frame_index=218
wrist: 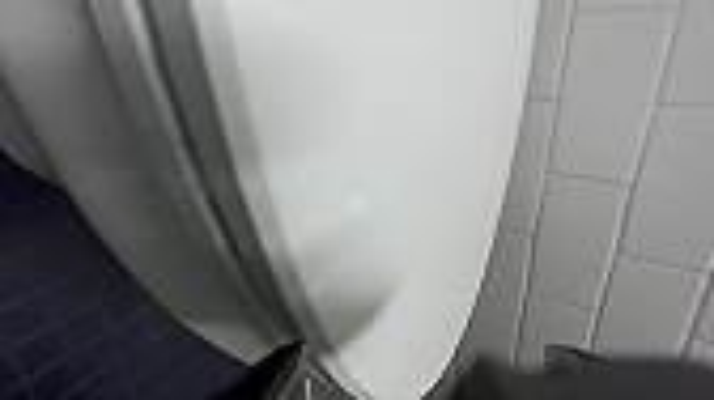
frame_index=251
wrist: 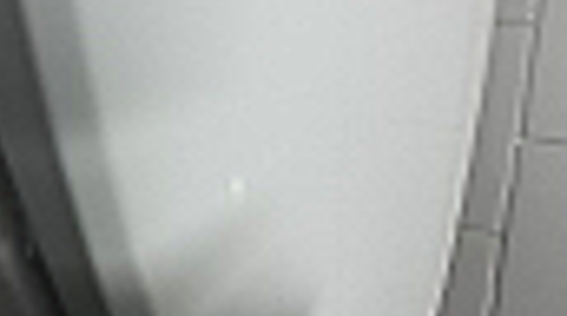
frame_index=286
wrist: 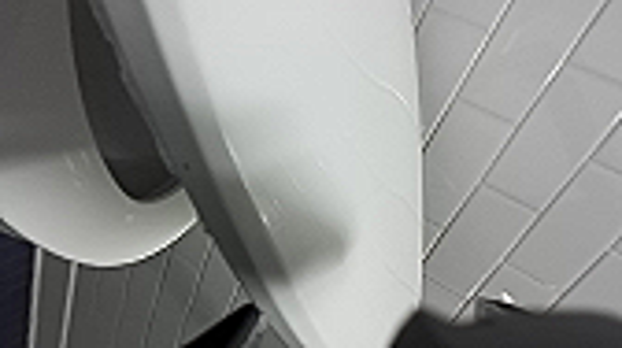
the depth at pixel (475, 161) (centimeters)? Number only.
39.1
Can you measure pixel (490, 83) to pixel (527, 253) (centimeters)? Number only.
20.4
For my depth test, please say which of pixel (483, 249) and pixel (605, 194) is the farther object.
pixel (483, 249)
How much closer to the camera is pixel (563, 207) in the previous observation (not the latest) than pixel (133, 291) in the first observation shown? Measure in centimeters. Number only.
12.0
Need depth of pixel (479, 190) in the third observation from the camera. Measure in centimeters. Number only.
39.6
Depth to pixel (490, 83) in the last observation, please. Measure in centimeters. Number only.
36.7
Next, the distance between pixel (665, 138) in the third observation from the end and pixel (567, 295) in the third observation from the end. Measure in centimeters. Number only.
19.5
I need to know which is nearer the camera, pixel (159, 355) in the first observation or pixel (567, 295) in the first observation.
pixel (567, 295) in the first observation
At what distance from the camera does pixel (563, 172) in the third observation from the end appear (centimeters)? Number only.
40.9
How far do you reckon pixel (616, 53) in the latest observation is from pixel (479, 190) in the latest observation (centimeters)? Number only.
18.1
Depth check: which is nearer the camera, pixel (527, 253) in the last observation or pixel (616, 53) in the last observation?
pixel (616, 53) in the last observation
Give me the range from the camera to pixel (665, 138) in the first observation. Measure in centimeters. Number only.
35.2
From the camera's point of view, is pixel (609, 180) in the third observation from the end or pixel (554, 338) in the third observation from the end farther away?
pixel (554, 338) in the third observation from the end
